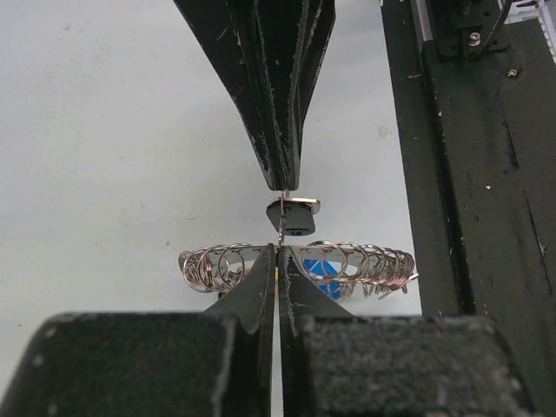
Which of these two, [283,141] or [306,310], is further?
[283,141]

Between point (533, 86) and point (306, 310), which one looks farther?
point (533, 86)

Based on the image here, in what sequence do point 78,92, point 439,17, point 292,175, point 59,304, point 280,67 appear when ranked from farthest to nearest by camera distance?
1. point 78,92
2. point 439,17
3. point 59,304
4. point 292,175
5. point 280,67

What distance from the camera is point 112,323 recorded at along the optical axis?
0.113 ft

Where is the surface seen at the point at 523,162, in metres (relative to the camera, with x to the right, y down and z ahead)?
(0.229, -0.046, 0.317)

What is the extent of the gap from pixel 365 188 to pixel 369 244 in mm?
57

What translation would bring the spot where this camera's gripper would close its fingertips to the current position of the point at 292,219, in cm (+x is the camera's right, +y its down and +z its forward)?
(0.7, -1.4, 0.9)

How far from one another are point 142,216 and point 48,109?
238 millimetres

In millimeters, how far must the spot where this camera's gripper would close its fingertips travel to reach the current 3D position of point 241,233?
199

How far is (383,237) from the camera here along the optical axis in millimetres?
319

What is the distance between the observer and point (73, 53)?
492 mm

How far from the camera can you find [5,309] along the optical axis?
0.36 m

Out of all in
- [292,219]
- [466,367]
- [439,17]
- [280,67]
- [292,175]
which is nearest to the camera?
[466,367]

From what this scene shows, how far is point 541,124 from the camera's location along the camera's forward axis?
32.6 centimetres

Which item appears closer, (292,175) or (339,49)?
(292,175)

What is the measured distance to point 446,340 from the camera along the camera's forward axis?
0.109ft

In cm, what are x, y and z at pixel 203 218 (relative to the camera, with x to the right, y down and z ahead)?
(-8.1, 0.8, 35.9)

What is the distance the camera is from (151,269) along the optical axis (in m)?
0.35

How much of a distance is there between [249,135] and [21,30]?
621mm

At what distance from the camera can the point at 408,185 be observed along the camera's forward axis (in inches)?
13.25

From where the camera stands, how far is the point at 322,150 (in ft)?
1.19

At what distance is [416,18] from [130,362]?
0.48 m

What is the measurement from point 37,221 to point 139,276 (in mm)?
160

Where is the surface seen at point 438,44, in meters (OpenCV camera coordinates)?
(0.175, -0.185, 0.373)

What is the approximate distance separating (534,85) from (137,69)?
0.47 metres

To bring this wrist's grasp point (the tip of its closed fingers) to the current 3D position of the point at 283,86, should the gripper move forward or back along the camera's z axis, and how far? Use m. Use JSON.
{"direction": "back", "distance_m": 0.038}

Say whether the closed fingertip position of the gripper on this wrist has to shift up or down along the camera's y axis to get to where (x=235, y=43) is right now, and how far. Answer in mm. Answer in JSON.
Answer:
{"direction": "up", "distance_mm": 70}
